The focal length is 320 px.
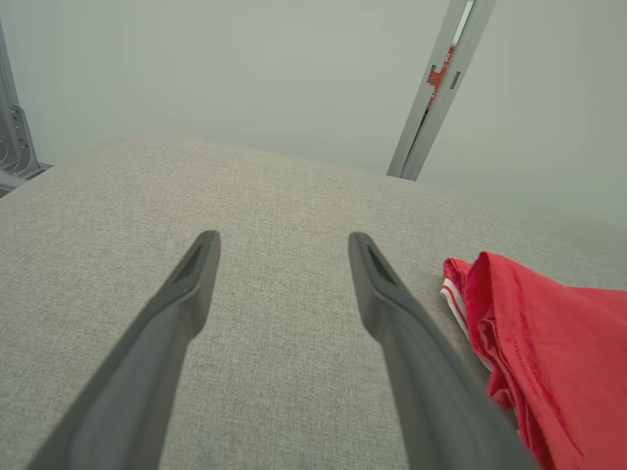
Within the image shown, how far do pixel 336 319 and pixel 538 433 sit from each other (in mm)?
124

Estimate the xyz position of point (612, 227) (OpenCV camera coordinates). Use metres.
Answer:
(0.441, -0.011, 0.503)

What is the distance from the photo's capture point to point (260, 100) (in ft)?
2.306

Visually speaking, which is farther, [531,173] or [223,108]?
[531,173]

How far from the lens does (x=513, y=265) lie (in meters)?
0.237

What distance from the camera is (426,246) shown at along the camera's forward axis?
1.085 feet

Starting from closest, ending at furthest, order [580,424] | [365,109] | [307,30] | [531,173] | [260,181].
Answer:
[580,424]
[260,181]
[307,30]
[365,109]
[531,173]

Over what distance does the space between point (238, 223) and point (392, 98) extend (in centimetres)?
55.1

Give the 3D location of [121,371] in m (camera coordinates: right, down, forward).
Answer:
(-0.037, 0.027, 0.057)

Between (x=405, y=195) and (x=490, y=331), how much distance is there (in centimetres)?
23.6

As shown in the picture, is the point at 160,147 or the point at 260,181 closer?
the point at 260,181

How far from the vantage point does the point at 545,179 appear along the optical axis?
79.3 centimetres

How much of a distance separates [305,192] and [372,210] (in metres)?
0.078

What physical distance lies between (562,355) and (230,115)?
0.717 metres

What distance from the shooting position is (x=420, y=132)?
0.742 meters

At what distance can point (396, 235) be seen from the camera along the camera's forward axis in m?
0.337

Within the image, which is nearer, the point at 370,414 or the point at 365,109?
the point at 370,414

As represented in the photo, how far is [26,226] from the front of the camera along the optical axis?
0.244 m

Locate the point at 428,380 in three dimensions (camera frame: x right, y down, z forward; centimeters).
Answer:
(2.2, 2.8, 6.4)

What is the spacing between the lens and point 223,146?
0.460m

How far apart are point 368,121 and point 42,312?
692 millimetres

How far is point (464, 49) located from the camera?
641mm

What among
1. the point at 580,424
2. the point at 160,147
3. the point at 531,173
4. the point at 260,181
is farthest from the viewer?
the point at 531,173
